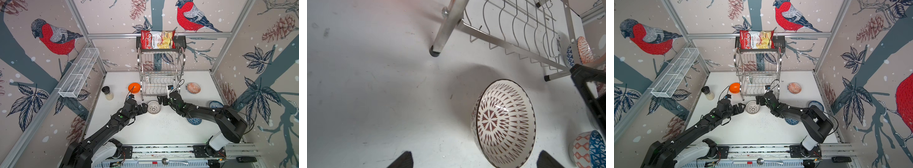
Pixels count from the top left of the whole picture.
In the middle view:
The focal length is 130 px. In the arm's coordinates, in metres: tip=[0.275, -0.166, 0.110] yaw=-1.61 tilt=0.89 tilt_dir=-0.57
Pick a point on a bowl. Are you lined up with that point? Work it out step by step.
Bowl: pixel (504, 124)
Where the gripper would land if lowered vertically: (433, 141)
Gap right in the image ≈ 0.117 m
Gap up in the image ≈ 0.019 m
Image right, in the arm's axes = (cos(yaw), sin(yaw)) = (cos(-1.61), sin(-1.61)) = (-0.039, -0.999)
Image up, in the arm's axes = (-sin(yaw), cos(yaw)) = (0.999, -0.039)
Move = gap right × image right + gap up × image up = 0.117 × (-0.039, -0.999) + 0.019 × (0.999, -0.039) = (0.014, -0.118) m
New position = tip + move = (0.275, -0.166) + (0.014, -0.118) = (0.289, -0.284) m
Distance to move = √(0.014² + (-0.118)²) = 0.119 m
Lined up (within 0.02 m)? 0.119 ≥ 0.02, so no
